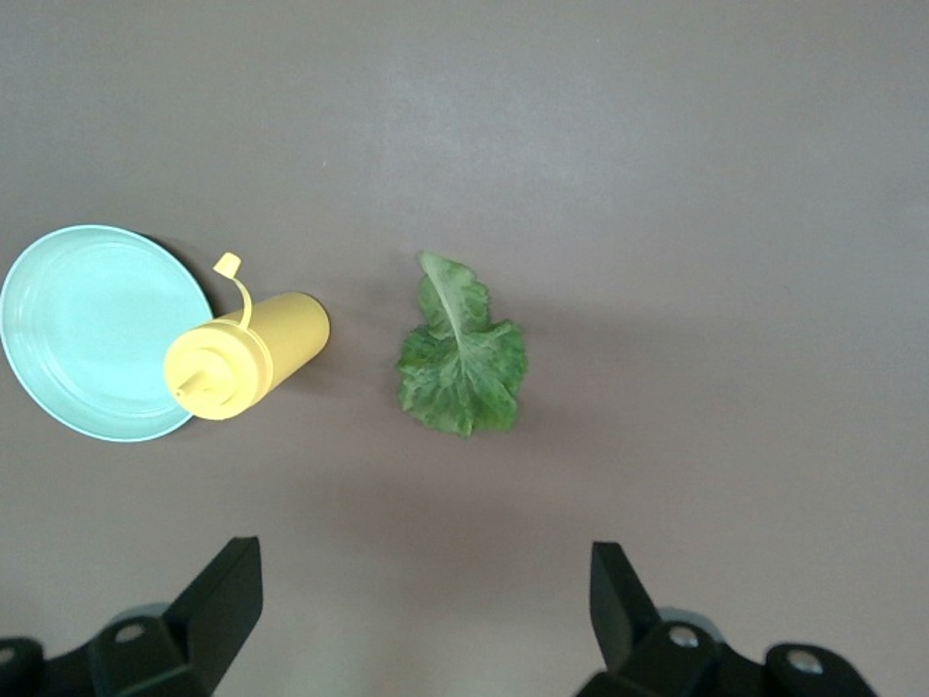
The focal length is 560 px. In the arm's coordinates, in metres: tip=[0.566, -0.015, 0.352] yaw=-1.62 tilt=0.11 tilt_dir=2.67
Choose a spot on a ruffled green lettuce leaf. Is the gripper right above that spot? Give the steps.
Ruffled green lettuce leaf: at (463, 355)
Spot straight below the gripper: (468, 338)
Offset right in the image ≈ -0.004 m
Offset up in the image ≈ -0.015 m
Image right, in the arm's axes = (cos(yaw), sin(yaw)) = (cos(-1.62), sin(-1.62)) = (-0.049, -0.999)
Image up, in the arm's axes = (-sin(yaw), cos(yaw)) = (0.999, -0.049)
Move = offset right * image right + offset up * image up = -0.004 * (-0.049, -0.999) + (-0.015) * (0.999, -0.049) = (-0.015, 0.005) m
New position = tip + move = (0.566, -0.015) + (-0.015, 0.005) = (0.551, -0.010) m
Length of the move = sqrt((-0.015)^2 + 0.005^2) = 0.016 m
Lined up (within 0.02 m)? 0.016 < 0.02, so yes
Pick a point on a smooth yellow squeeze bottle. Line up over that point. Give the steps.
Smooth yellow squeeze bottle: at (247, 355)
Spot straight below the gripper: (468, 338)
Offset right in the image ≈ -0.135 m
Offset up in the image ≈ 0.017 m (measured in the arm's xy plane; from this camera angle, the point appears below the landing spot)
Image right, in the arm's axes = (cos(yaw), sin(yaw)) = (cos(-1.62), sin(-1.62)) = (-0.049, -0.999)
Image up, in the arm's axes = (-sin(yaw), cos(yaw)) = (0.999, -0.049)
Move = offset right * image right + offset up * image up = -0.135 * (-0.049, -0.999) + 0.017 * (0.999, -0.049) = (0.024, 0.134) m
New position = tip + move = (0.566, -0.015) + (0.024, 0.134) = (0.590, 0.119) m
Length of the move = sqrt(0.024^2 + 0.134^2) = 0.136 m
Lined up to begin with (within 0.02 m)? 0.136 >= 0.02, so no
